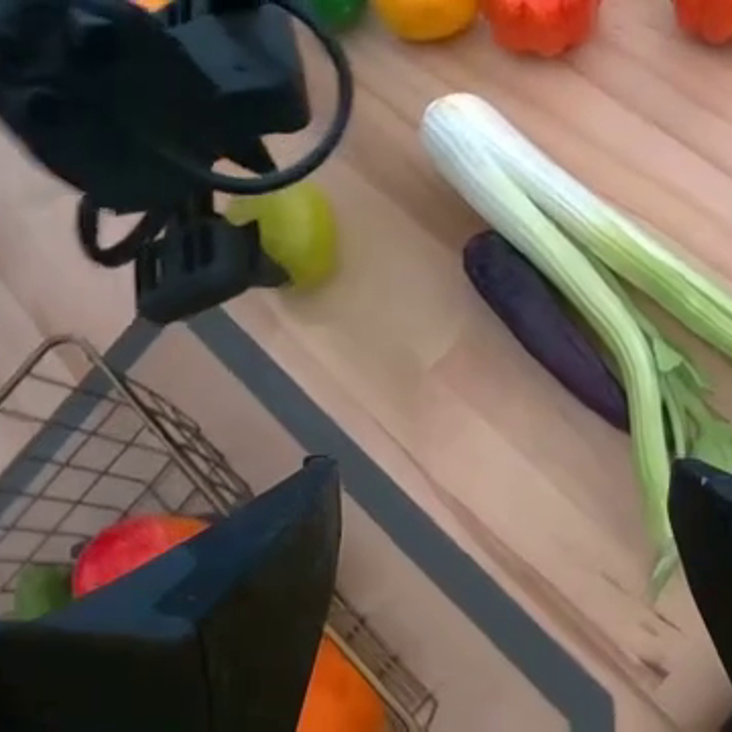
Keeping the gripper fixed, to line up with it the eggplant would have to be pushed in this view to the left.
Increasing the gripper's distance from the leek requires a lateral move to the left.
